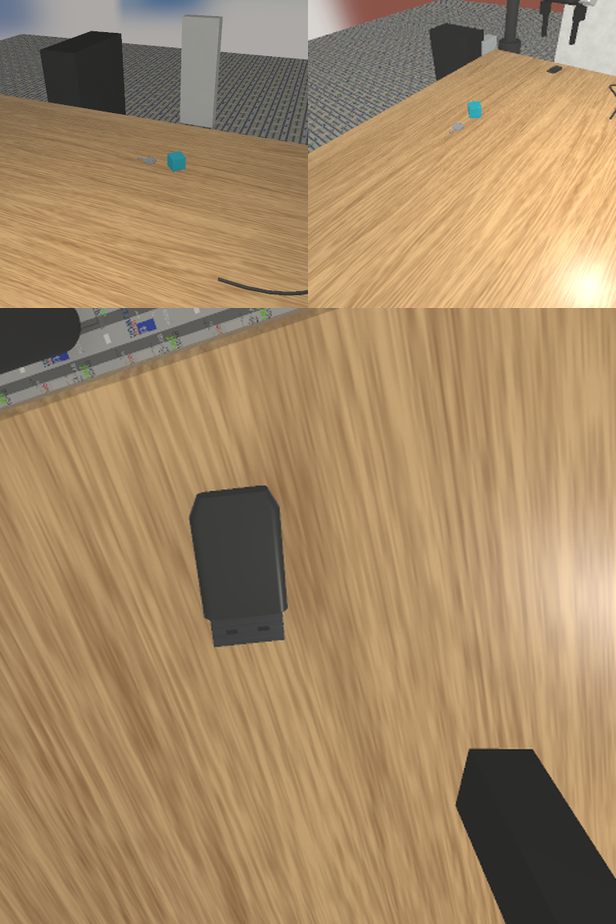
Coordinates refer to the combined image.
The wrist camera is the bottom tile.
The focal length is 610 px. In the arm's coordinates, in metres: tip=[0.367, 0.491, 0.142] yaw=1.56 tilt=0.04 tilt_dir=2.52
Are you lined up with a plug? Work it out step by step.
Plug: at (239, 564)
Spot straight below the gripper: (201, 578)
Gap right in the picture ≈ 0.012 m
Gap up in the picture ≈ 0.005 m
Picture right, in the arm's axes = (cos(yaw), sin(yaw)) = (cos(1.56), sin(1.56)) = (0.011, 1.000)
Picture up, in the arm's axes = (-sin(yaw), cos(yaw)) = (-1.000, 0.011)
Move = gap right * picture right + gap up * picture up = 0.012 * (0.011, 1.000) + 0.005 * (-1.000, 0.011) = (-0.005, 0.012) m
New position = tip + move = (0.367, 0.491) + (-0.005, 0.012) = (0.362, 0.503) m
Length of the move = sqrt((-0.005)^2 + 0.012^2) = 0.013 m
Lined up (within 0.02 m)? 0.013 < 0.02, so yes
